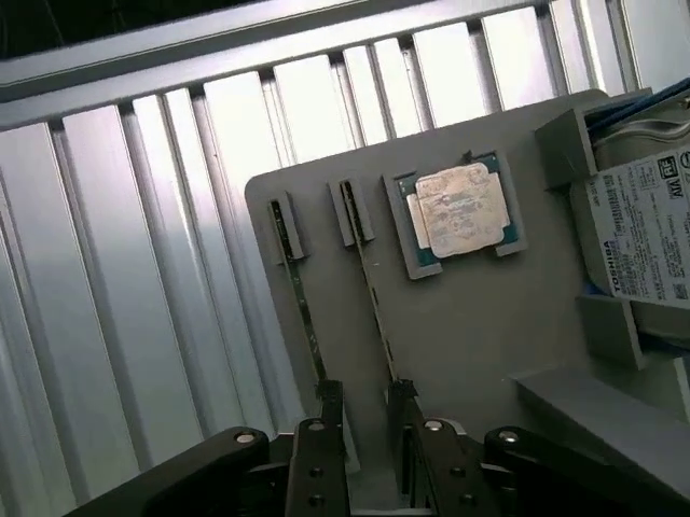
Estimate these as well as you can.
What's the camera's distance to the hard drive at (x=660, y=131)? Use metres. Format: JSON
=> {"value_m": 0.15}
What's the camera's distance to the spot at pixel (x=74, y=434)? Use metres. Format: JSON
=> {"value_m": 0.23}
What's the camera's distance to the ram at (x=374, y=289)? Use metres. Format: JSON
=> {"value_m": 0.23}
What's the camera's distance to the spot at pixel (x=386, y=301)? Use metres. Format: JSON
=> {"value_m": 0.23}
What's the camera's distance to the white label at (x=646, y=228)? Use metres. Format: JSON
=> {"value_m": 0.17}
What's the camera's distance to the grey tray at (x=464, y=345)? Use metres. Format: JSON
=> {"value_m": 0.23}
